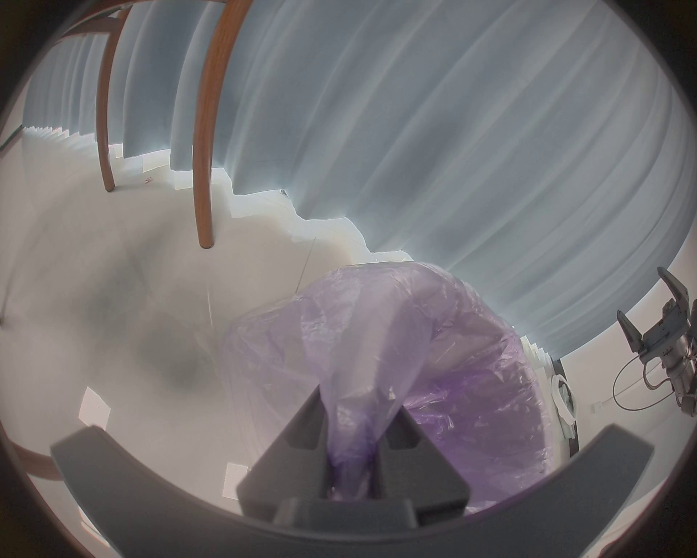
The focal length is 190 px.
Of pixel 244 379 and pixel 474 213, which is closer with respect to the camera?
pixel 244 379

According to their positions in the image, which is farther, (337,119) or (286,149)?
(286,149)

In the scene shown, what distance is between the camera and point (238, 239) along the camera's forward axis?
0.343m

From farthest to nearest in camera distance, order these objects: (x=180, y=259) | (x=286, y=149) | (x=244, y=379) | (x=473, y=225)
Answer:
(x=473, y=225) > (x=286, y=149) > (x=180, y=259) > (x=244, y=379)

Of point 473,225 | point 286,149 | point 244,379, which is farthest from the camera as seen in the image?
point 473,225

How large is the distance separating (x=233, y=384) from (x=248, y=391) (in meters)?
0.022

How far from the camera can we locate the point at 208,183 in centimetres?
21.0

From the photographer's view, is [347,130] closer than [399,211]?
Yes

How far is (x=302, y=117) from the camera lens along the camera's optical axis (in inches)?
12.14

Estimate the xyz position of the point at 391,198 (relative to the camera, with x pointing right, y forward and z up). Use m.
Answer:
(0.094, 0.399, 0.185)

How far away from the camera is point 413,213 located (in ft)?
1.460

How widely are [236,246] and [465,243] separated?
0.546 m

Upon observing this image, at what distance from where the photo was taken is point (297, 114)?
301 millimetres

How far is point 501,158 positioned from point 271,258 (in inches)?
23.21

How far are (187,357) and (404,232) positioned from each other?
1.818 ft

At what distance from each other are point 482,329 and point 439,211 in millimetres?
421

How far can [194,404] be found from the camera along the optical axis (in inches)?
6.40

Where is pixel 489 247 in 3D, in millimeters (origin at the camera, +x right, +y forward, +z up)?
(443, 510, 104)

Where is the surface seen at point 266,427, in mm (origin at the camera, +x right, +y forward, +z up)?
(-104, 185, -183)

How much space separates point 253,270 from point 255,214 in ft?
0.552

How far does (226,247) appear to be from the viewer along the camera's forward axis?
31.9cm

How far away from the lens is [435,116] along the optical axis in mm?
286

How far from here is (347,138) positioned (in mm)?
302
